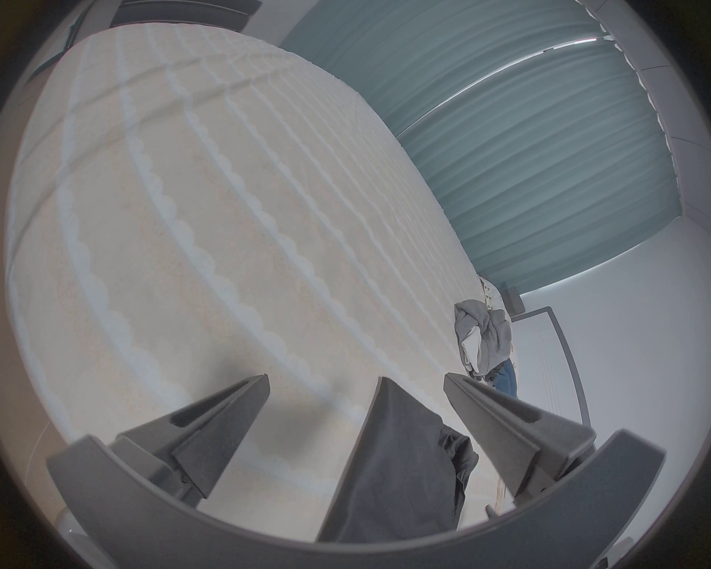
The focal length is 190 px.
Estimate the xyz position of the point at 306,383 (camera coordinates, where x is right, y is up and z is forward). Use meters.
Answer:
(-0.040, -0.084, 0.151)

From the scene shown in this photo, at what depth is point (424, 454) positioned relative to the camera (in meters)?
0.19

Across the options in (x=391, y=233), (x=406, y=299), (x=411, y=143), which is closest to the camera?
(x=406, y=299)

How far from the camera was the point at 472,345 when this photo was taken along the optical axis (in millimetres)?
434

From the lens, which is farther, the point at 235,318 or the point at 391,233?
the point at 391,233

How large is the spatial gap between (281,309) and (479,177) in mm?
1602

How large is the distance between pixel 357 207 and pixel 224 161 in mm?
210

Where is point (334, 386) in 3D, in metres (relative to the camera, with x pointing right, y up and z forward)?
(-0.019, -0.096, 0.168)

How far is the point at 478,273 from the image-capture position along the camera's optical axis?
1.54 metres

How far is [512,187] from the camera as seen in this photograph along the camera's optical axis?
1054 mm

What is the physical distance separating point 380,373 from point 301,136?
38.2 cm

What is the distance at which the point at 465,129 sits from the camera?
100.3cm

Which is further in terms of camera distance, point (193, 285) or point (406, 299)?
point (406, 299)

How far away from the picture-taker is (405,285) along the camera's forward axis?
335 millimetres

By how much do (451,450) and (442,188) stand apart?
1.56 m

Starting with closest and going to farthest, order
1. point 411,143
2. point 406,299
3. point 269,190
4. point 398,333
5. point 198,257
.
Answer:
point 198,257 < point 269,190 < point 398,333 < point 406,299 < point 411,143

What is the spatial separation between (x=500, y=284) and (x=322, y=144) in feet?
6.08

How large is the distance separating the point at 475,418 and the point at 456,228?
5.419ft

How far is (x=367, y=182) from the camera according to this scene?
1.241 ft

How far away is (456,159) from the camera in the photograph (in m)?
1.15

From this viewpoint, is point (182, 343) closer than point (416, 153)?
Yes

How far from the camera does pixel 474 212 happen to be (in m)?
1.29

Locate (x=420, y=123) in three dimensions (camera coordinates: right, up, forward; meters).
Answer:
(0.490, 1.186, 1.110)
